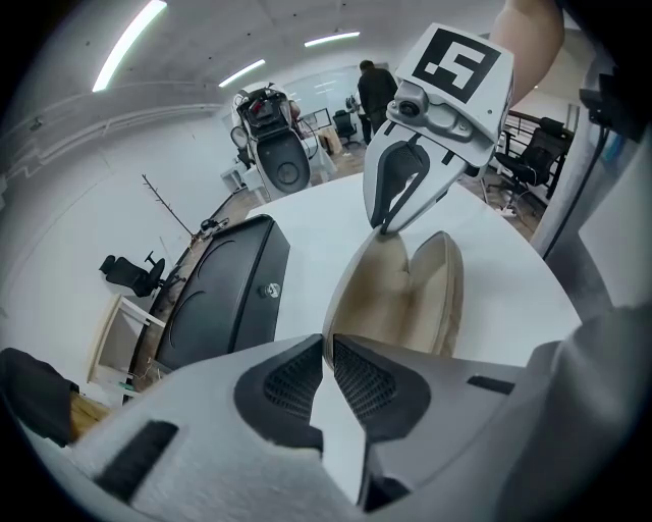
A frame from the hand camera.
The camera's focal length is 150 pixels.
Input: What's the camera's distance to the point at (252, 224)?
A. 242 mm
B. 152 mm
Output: A
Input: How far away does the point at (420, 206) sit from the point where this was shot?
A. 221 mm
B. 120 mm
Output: B
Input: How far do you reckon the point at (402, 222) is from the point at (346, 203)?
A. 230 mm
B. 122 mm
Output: A
